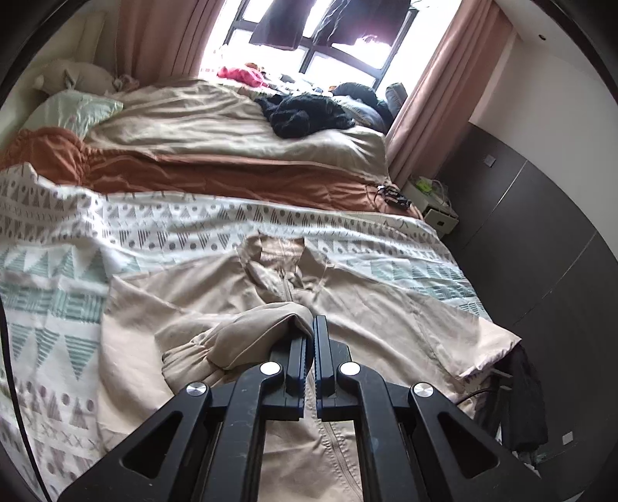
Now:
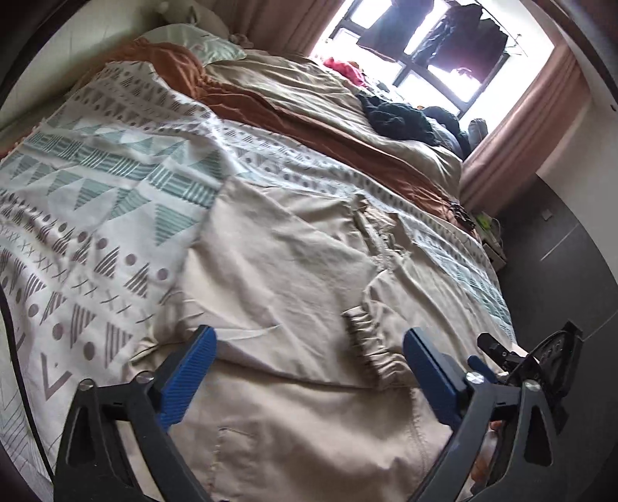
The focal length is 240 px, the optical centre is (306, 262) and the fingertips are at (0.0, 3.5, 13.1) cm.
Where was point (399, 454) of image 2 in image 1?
out of view
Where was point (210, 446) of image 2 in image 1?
out of view
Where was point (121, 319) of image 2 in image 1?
[81, 450]
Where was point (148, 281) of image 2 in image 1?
[83, 415]
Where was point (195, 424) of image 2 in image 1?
out of view
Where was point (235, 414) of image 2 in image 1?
out of view
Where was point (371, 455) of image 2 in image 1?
out of view
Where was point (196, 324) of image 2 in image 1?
[110, 446]
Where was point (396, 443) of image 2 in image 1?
[332, 496]
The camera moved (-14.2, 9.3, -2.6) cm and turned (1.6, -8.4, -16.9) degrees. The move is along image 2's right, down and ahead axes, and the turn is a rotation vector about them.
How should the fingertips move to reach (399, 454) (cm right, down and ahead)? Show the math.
Same point in image 1: out of view, so can't triangulate
Depth ≈ 19.8 cm
Right of the camera ≈ 11.1 cm
Down from the camera ≈ 22.8 cm
From the fingertips = (right, down, depth) − fingertips = (11.1, 22.8, 19.8) − (0.0, 3.5, 13.1) = (11.1, 19.3, 6.7) cm
Between the fingers? no
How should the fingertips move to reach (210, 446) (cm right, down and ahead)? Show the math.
Same point in image 1: out of view, so can't triangulate
Depth ≈ 14.6 cm
Right of the camera ≈ -8.2 cm
Down from the camera ≈ 15.7 cm
From the fingertips = (right, down, depth) − fingertips = (-8.2, 15.7, 14.6) − (0.0, 3.5, 13.1) = (-8.2, 12.2, 1.5) cm
Between the fingers? no
